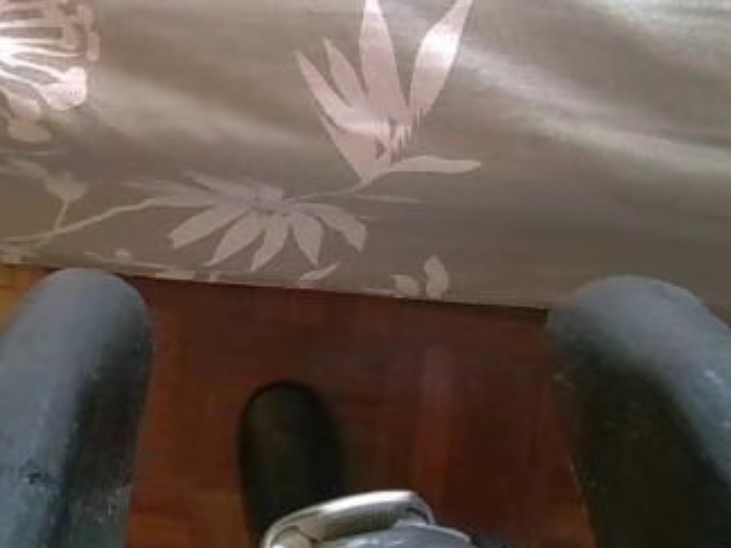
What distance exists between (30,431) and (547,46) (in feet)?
0.70

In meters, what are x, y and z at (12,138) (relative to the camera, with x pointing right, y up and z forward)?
(-0.112, 0.043, 0.279)

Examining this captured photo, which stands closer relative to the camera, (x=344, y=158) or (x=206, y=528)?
(x=344, y=158)

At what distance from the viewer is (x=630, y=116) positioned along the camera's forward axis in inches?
10.29

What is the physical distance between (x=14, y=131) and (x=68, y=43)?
1.47 inches

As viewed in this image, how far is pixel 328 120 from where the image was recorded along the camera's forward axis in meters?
0.27

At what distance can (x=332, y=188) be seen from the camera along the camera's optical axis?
0.968 ft

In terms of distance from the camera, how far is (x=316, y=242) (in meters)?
0.36

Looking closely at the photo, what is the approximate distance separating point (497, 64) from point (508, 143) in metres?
0.02

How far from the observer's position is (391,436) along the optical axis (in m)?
0.69

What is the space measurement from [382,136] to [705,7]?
0.09m

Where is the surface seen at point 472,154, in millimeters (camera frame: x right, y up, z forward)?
(30, 35, 271)

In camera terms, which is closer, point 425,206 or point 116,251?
point 425,206

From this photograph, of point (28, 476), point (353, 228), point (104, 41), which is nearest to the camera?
point (28, 476)

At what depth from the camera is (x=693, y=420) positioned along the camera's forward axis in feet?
0.24

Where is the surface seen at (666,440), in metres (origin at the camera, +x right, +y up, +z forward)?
(0.025, -0.014, 0.078)

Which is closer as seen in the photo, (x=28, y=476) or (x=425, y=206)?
(x=28, y=476)

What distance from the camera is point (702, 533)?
73 mm

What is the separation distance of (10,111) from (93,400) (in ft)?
0.73

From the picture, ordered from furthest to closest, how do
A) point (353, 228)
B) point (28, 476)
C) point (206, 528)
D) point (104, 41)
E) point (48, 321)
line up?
point (206, 528), point (353, 228), point (104, 41), point (48, 321), point (28, 476)

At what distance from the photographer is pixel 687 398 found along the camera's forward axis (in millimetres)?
76

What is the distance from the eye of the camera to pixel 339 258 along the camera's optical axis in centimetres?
37.8

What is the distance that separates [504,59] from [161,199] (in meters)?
0.14
